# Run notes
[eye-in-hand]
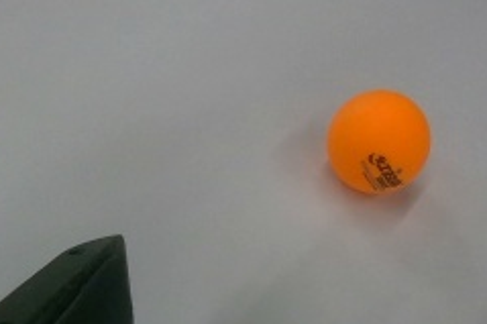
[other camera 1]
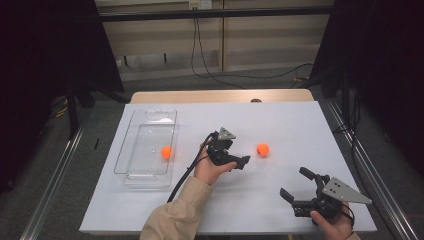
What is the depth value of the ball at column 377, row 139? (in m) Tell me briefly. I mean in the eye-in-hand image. Roughly 0.158 metres.
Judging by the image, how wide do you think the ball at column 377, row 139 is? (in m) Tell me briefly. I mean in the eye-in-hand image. 0.038 metres wide.
